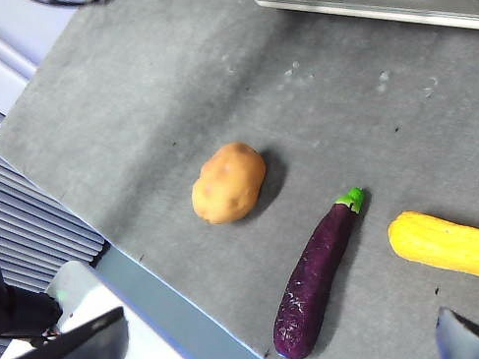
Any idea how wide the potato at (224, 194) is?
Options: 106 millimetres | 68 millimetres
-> 68 millimetres
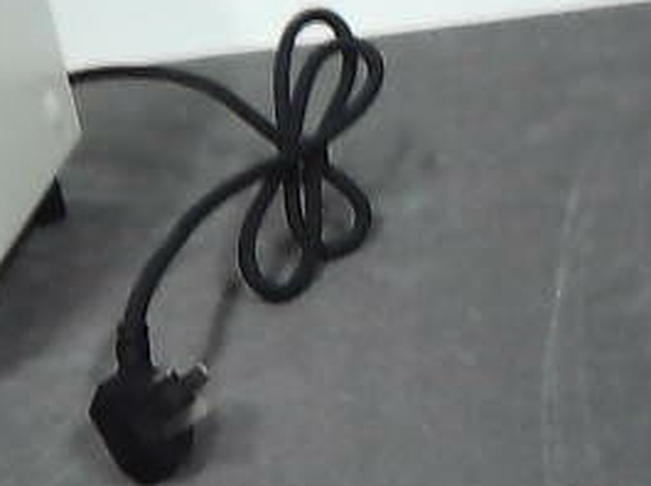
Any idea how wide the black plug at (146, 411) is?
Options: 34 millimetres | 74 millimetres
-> 34 millimetres
